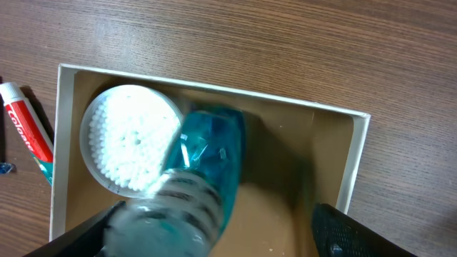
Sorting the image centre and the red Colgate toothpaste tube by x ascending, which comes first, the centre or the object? the object
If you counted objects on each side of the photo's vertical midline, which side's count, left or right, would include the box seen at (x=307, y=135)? right
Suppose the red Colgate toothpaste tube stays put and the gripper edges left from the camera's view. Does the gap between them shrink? yes
